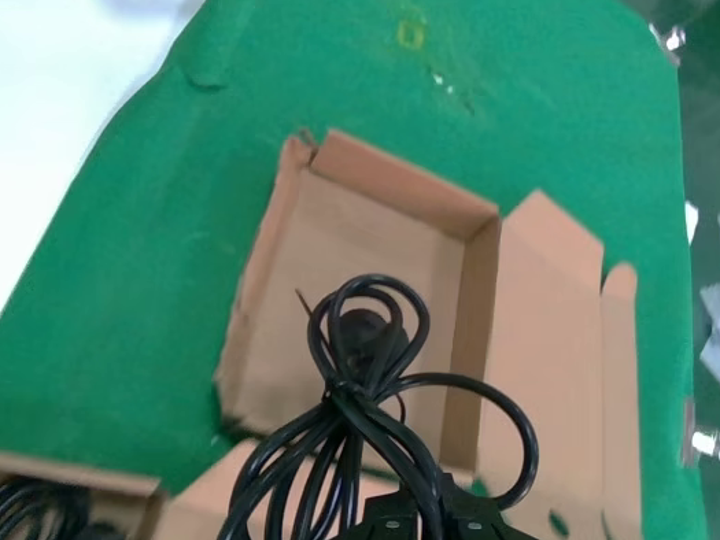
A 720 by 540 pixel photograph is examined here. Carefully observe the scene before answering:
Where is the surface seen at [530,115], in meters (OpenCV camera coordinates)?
(0.206, -0.187, 0.649)

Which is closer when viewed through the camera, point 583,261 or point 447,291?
point 447,291

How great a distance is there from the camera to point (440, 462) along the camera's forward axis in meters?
0.436

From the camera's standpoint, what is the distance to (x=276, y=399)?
0.409 meters

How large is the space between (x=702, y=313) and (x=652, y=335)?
1.456 meters

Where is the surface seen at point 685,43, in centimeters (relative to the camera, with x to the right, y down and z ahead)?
(156.0, -109.1, 252.6)

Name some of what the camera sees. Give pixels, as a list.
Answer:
- cord (361,418)

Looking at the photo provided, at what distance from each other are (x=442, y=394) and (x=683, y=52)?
2.739 meters

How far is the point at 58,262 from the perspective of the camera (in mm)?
390

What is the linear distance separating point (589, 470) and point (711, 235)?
188.4 centimetres

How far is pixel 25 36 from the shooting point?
44.8 centimetres

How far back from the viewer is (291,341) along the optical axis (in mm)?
431

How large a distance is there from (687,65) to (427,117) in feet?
8.215

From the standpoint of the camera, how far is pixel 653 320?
602mm

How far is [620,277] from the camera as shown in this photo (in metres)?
0.593

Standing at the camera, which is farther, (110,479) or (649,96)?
(649,96)

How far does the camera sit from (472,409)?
0.429 m

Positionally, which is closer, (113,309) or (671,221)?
(113,309)
